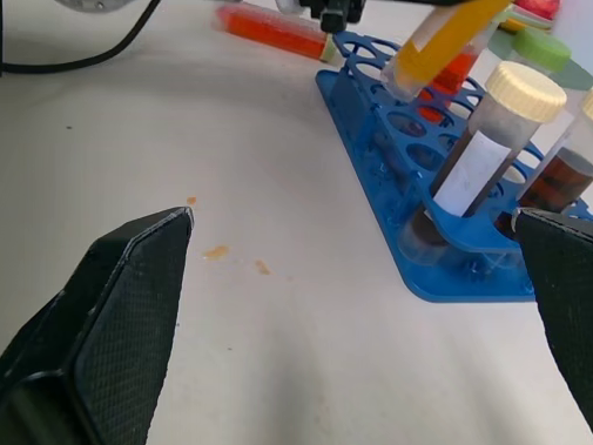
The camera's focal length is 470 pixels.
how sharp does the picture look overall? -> it's a bit soft and grainy, but the main things are still easy to make out.
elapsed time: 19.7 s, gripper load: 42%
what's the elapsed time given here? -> 19.7 s
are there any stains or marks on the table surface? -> yes, a few small brownish ones
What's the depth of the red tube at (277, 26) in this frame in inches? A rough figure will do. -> 16 inches.
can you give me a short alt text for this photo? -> a close-up from a gripper with dark fingers, facing a blue rack of capped tubes on a pale tabletop.
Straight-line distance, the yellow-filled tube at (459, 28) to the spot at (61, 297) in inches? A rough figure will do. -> 10 inches.
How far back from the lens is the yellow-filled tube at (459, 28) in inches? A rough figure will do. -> 9 inches.
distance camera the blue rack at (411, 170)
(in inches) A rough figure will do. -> 10 inches.
